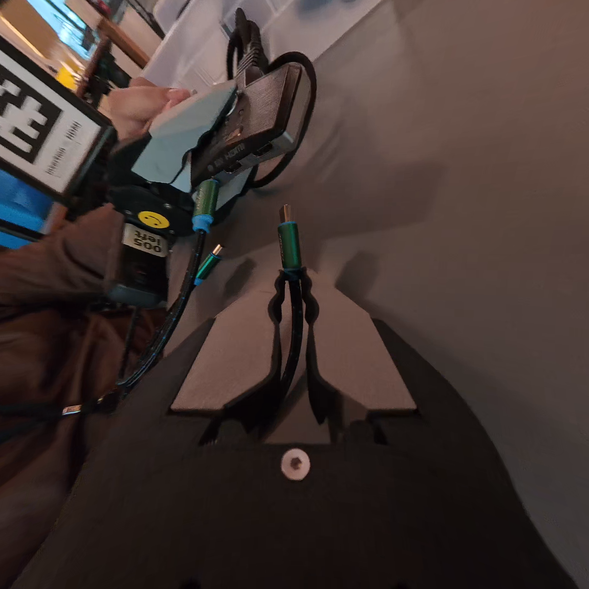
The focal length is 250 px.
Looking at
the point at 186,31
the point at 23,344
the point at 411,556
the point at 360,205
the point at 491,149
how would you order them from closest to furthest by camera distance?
the point at 411,556 < the point at 491,149 < the point at 360,205 < the point at 186,31 < the point at 23,344

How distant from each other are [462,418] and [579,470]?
0.224 feet

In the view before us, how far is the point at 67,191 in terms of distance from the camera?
633mm

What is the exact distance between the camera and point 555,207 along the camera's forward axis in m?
0.111

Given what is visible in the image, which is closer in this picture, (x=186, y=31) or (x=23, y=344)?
(x=186, y=31)

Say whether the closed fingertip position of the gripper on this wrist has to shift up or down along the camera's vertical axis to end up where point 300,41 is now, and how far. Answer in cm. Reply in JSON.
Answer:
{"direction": "up", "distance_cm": 23.7}

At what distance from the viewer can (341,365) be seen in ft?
0.250

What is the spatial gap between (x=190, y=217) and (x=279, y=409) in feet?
0.613

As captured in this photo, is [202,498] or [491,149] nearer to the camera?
[202,498]

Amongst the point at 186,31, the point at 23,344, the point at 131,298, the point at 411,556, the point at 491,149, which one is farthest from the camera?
the point at 23,344

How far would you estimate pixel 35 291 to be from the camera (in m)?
0.355

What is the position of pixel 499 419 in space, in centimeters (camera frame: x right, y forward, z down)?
(8.4, 10.1, 5.1)

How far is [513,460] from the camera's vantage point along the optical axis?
96 mm

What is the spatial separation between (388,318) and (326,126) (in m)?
0.183

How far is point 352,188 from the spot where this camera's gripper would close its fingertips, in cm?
8.3

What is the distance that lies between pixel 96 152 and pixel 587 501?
90.9 cm

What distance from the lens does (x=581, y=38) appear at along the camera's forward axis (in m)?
0.124

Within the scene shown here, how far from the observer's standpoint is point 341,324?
9.3 cm

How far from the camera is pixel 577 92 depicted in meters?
0.119

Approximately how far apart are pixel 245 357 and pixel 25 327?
0.432 meters

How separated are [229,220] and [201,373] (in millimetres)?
227

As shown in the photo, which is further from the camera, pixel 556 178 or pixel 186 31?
pixel 186 31

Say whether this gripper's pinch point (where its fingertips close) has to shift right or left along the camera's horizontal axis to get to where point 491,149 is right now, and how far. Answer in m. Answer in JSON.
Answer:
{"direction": "right", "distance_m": 0.107}

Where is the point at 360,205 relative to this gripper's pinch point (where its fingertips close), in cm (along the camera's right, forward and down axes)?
(4.7, 2.0, -4.8)

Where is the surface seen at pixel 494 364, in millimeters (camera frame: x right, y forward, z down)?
(87, 107, 30)

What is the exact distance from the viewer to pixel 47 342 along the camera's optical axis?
333 mm

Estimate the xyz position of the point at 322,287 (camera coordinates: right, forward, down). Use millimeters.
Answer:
(13, 115, -3)
